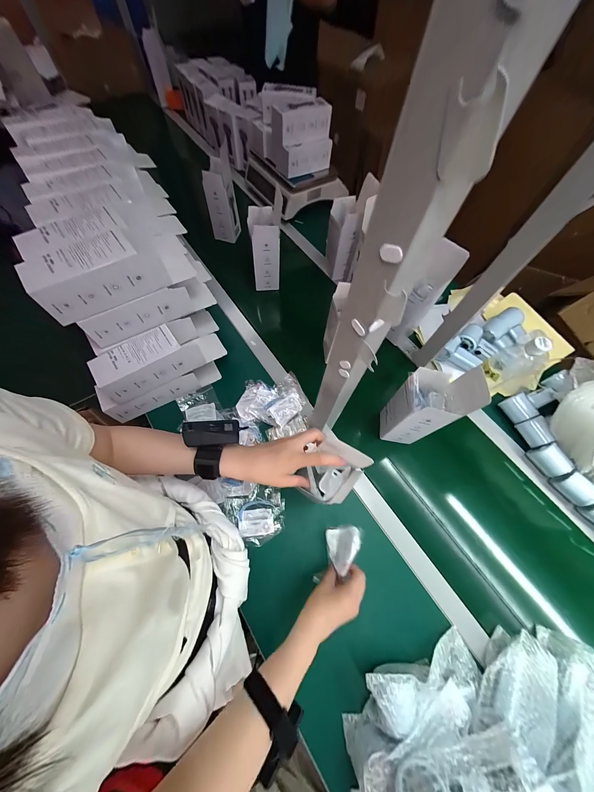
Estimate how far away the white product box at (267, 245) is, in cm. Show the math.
Opposite edges: (276, 186), (272, 291)
Actual size ≈ 28.6 cm
Size in the image = √((276 − 272)² + (291 − 186)²) = 105 px
Focal length ≈ 250 px
Depth = focal length × actual size / size in the image = 250 × 28.6 / 105 = 68.1 cm
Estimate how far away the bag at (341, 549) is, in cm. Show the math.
Opposite edges: (343, 526), (343, 579)
Actual size ≈ 9.2 cm
Size in the image = 579 − 526 = 53 px
Depth = focal length × actual size / size in the image = 250 × 9.2 / 53 = 43.4 cm
